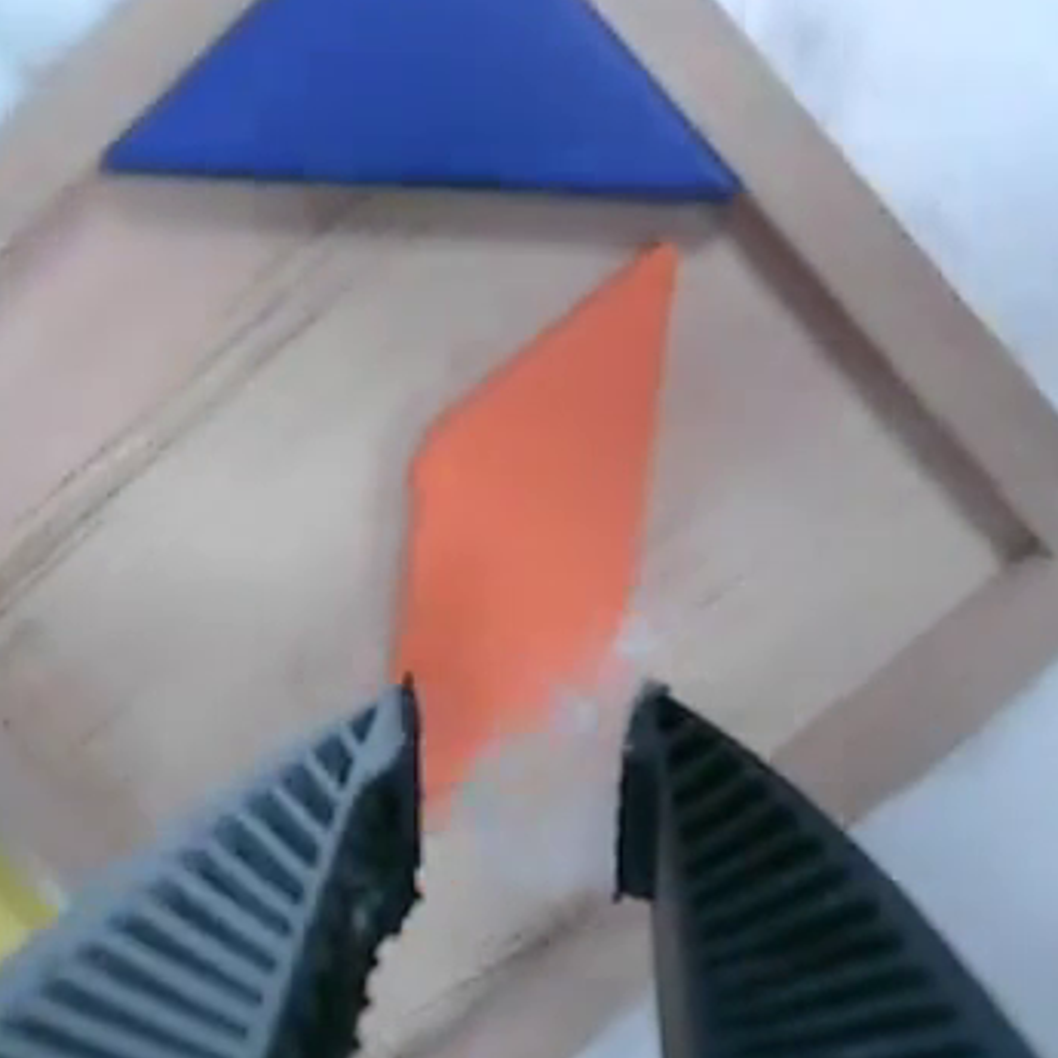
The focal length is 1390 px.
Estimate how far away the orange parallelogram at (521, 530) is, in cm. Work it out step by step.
Physical size: about 2.5 cm
Opposite edges: (410, 516), (641, 546)
Size in the image = sqrt((641 - 410)^2 + (546 - 516)^2) = 233 px
Distance from the camera = focal length * physical size / size in the image = 1390 * 2.5 / 233 = 14.9 cm
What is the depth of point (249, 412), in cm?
15.0
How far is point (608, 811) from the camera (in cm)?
16.3
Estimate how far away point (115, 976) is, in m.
0.10
